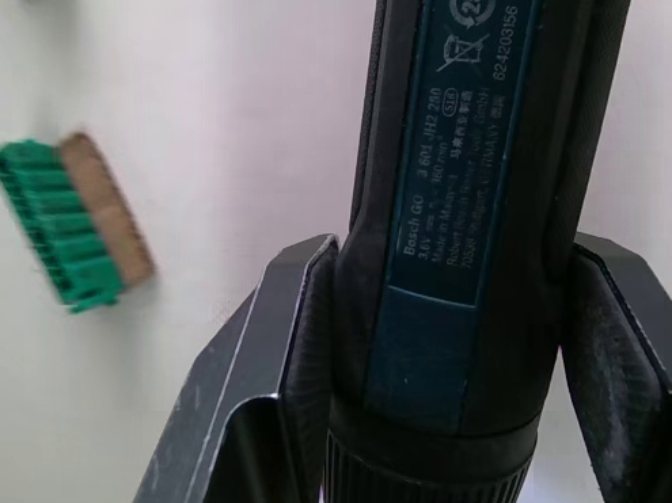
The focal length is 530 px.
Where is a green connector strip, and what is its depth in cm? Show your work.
Location: (48, 208)
Edges: (16, 143), (99, 303)
Size in the image = √((99 − 16)² + (303 − 143)²) = 180 px
True size ≈ 5.2 cm
Depth = focal length × true size / size in the image = 530 × 5.2 / 180 = 15.3 cm
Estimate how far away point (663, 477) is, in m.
0.06
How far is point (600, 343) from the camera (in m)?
0.07
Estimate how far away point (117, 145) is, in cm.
16.4
